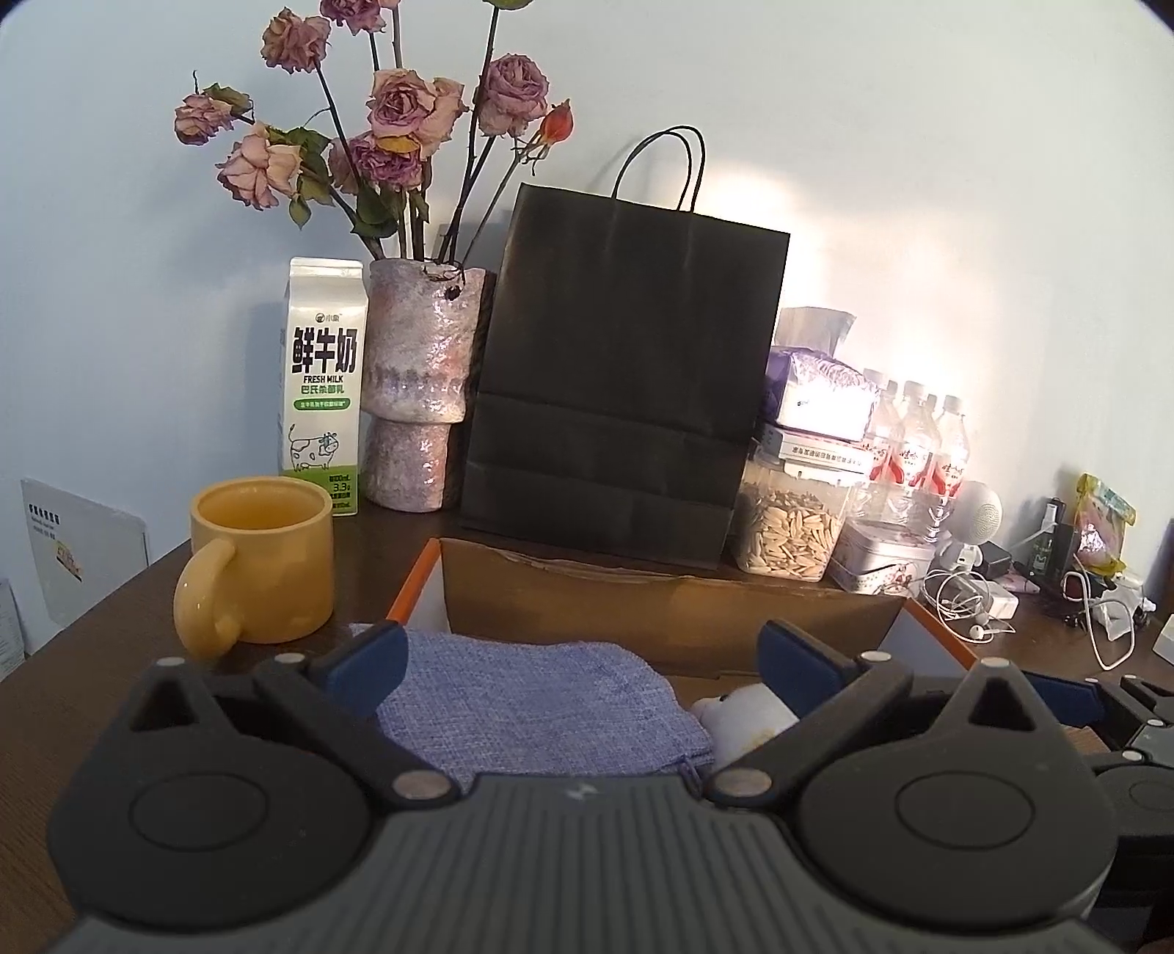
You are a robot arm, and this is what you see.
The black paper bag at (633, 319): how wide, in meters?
0.249m, roughly.

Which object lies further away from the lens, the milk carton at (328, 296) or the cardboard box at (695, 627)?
The milk carton is more distant.

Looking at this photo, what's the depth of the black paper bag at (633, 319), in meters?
Looks like 0.466m.

